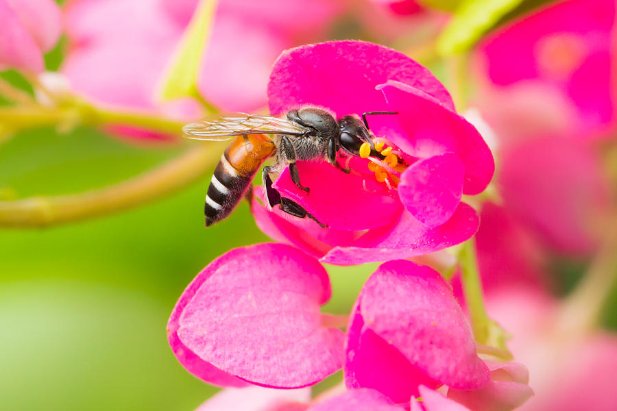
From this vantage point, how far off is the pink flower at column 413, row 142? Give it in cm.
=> approximately 5.5 centimeters
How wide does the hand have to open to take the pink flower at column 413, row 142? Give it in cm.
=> approximately 1.1 centimeters
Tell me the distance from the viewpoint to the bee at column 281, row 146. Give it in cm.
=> approximately 6.2 centimeters
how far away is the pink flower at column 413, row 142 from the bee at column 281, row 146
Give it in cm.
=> approximately 0.9 centimeters
